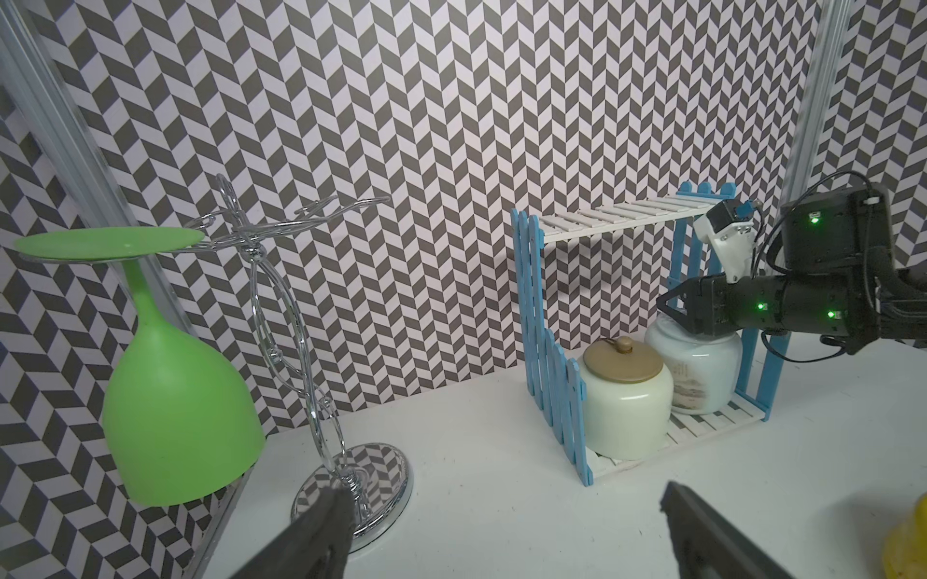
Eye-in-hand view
The approach-axis offset between the TCP and the brown lid is 27.5 cm.
To line the gripper up with the brown lid, it needs to move 16.8 cm to the right.
